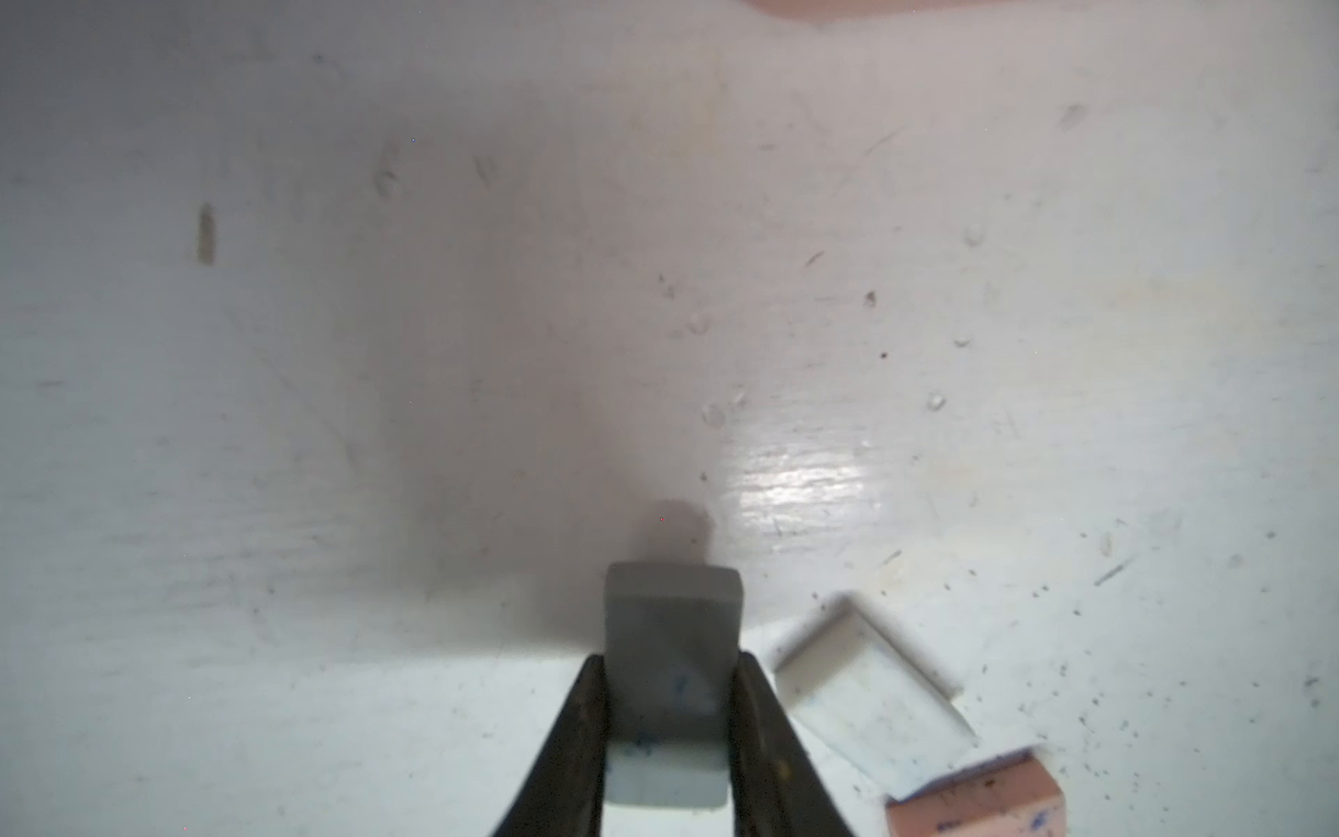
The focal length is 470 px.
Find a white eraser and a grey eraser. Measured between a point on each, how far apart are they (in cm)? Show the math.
White eraser: at (869, 696), depth ≈ 10.3 cm
Grey eraser: at (673, 637), depth ≈ 8.3 cm
Difference in the image plane ≈ 4.8 cm
Depth difference = 10.3 - 8.3 = 2.0 cm
Straight-line distance = sqrt(difference in the image plane^2 + depth difference^2) = sqrt(4.8^2 + 2.0^2) = 5.2 cm
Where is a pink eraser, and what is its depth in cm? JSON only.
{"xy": [978, 800], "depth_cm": 12.5}
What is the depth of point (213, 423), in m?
0.080
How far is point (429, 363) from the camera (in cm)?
8.0
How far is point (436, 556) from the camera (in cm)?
9.2
